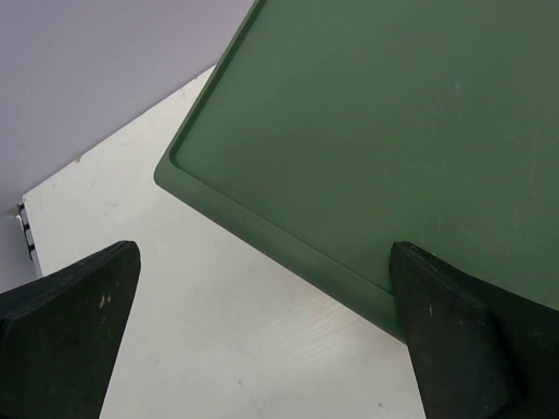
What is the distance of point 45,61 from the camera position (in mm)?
365

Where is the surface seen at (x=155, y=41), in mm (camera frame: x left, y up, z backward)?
(117, 158, -397)

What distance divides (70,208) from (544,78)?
474 mm

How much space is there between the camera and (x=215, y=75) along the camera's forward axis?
19.2 centimetres

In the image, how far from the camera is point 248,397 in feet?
1.239

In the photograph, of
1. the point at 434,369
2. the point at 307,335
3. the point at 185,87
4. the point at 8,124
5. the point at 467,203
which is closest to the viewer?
the point at 434,369

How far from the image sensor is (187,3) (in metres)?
0.376

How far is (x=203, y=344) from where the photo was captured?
401mm

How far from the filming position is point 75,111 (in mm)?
429

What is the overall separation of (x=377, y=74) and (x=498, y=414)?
13.2cm

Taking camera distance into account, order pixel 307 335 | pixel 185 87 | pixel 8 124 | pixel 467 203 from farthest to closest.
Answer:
pixel 185 87
pixel 8 124
pixel 307 335
pixel 467 203

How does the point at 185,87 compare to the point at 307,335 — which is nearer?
the point at 307,335

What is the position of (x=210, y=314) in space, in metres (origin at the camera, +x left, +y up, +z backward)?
(0.066, -0.100, -0.405)

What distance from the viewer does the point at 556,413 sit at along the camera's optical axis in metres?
0.062

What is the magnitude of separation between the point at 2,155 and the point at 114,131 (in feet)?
0.375

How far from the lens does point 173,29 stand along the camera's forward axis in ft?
1.294

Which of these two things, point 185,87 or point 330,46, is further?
point 185,87

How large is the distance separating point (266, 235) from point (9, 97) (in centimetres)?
34.0

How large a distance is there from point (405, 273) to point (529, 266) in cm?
4.3

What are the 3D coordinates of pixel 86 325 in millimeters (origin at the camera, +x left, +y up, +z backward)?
(51, -31, -113)

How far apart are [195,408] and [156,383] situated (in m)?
0.047

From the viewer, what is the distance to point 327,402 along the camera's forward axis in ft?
1.166
